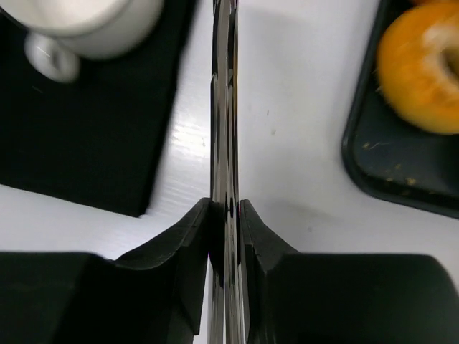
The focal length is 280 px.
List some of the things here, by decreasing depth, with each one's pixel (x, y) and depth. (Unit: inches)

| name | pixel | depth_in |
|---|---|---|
| black tray | [389, 158] | 8.7 |
| black placemat | [97, 140] | 8.4 |
| orange donut | [417, 56] | 7.2 |
| white cup | [61, 31] | 6.7 |

